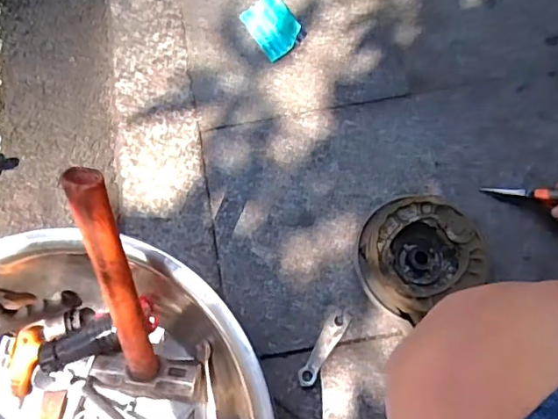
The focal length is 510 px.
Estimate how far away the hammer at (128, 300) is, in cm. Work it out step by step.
Edges: (100, 172), (147, 391)
True size across the view ≈ 20.7 cm
Size in the image = √((147 − 100)² + (391 − 172)²) = 224 px
Depth = focal length × true size / size in the image = 510 × 20.7 / 224 = 47.1 cm
